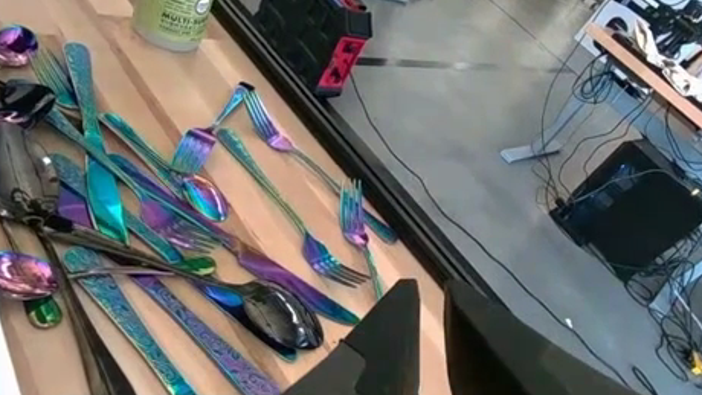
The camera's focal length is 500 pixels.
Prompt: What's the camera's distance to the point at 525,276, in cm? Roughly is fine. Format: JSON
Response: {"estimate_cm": 187}

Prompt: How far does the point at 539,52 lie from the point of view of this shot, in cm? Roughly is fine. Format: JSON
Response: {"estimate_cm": 416}

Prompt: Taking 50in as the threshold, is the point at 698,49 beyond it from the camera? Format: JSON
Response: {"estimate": true}

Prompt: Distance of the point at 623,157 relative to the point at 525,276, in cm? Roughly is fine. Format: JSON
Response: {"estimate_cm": 81}

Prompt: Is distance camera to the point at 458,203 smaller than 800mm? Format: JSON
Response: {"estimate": false}

